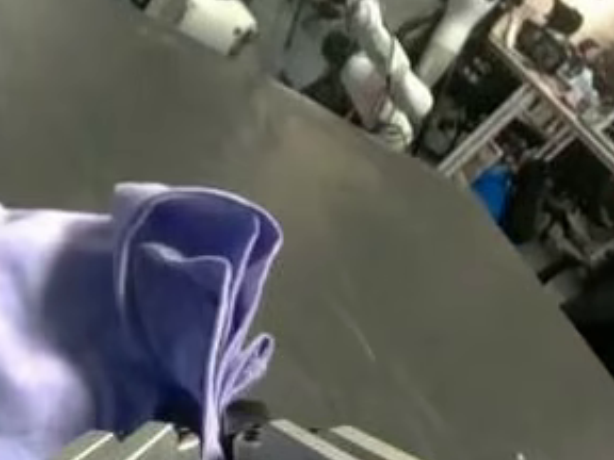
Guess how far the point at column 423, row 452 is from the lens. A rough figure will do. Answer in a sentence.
Seen from the camera, the point at column 423, row 452 lies at a depth of 42 cm.

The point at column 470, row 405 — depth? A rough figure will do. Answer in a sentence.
The estimated depth of the point at column 470, row 405 from the camera is 50 cm.

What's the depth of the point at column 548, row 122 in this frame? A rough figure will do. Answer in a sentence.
The z-distance from the camera to the point at column 548, row 122 is 438 cm.

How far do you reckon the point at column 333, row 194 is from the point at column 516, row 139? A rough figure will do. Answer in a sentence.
The direct distance between the point at column 333, row 194 and the point at column 516, row 139 works out to 406 cm.

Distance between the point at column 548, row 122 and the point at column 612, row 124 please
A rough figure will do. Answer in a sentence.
A straight line from the point at column 548, row 122 to the point at column 612, row 124 would be 39 cm long.

